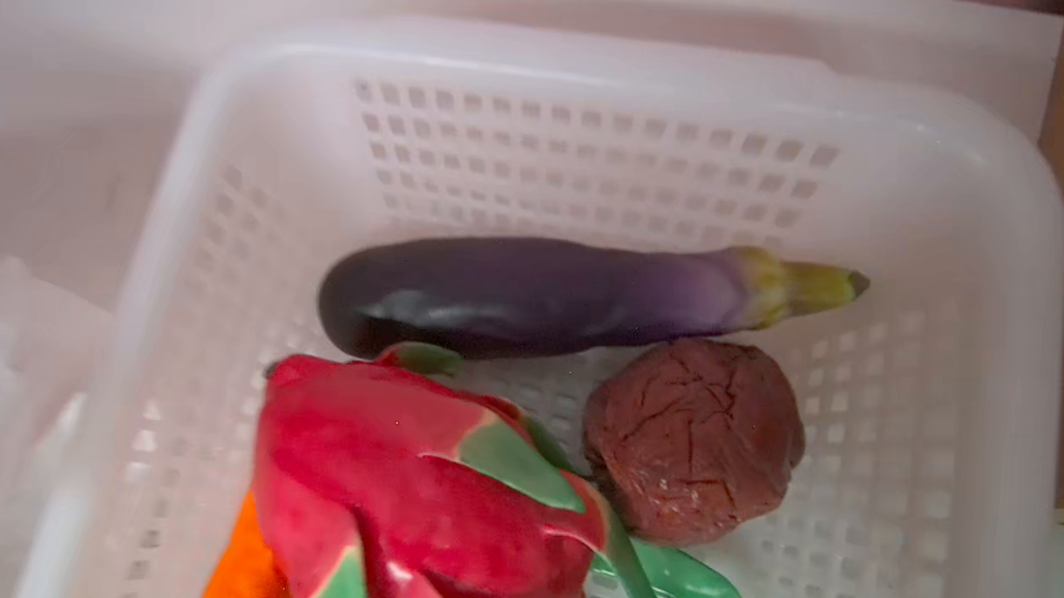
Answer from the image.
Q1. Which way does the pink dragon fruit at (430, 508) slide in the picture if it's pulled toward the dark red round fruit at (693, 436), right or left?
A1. right

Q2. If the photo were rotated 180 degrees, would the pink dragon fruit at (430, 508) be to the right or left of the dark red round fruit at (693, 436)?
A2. right

